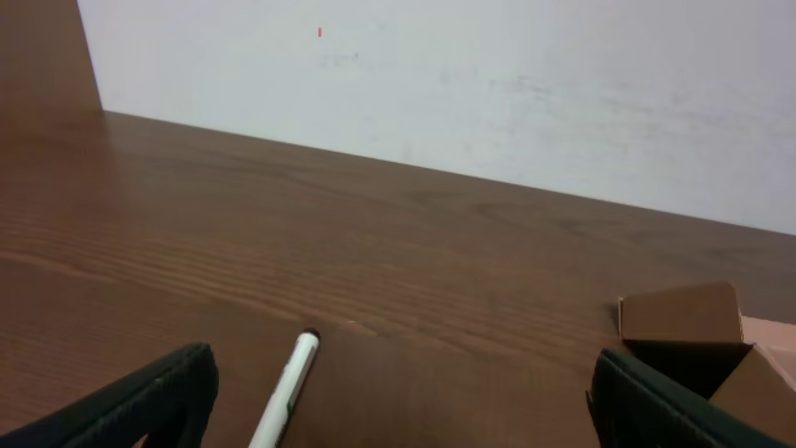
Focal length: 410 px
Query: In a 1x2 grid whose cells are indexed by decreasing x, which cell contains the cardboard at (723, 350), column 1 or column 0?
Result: Column 0
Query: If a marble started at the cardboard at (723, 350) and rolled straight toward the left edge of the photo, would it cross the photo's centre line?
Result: Yes
